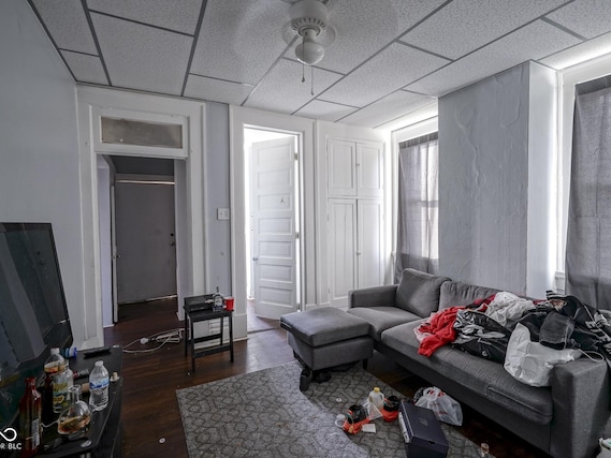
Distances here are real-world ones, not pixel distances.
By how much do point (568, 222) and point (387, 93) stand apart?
1997 mm

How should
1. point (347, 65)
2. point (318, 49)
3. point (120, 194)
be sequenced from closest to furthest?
1. point (318, 49)
2. point (347, 65)
3. point (120, 194)

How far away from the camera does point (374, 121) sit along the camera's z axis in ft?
13.2

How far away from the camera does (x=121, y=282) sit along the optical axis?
505cm

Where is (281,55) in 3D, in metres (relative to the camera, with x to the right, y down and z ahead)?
(-0.18, -1.36, 2.38)

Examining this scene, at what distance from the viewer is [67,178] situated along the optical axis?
2505mm

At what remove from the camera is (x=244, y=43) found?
2206 millimetres

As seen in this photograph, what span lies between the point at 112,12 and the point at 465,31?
7.48ft

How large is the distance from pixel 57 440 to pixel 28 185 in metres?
1.33

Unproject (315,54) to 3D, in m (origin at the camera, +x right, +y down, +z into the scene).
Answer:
(0.07, -1.18, 2.03)

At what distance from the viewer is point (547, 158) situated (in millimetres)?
2522

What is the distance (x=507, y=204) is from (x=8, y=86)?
3.43 meters

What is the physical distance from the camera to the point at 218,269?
3.45 metres

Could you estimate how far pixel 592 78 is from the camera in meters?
2.32

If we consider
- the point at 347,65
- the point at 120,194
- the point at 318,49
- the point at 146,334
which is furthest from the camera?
the point at 120,194

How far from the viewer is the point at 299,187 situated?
3980mm

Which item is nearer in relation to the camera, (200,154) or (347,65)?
(347,65)

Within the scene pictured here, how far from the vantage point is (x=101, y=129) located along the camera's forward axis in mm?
3023

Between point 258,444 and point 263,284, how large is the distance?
2.54 meters

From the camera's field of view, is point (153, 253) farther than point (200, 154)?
Yes

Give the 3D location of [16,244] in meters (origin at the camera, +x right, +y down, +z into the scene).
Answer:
(-1.28, 0.07, 1.39)

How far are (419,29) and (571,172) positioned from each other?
1666 mm

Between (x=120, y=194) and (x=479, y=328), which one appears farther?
(x=120, y=194)
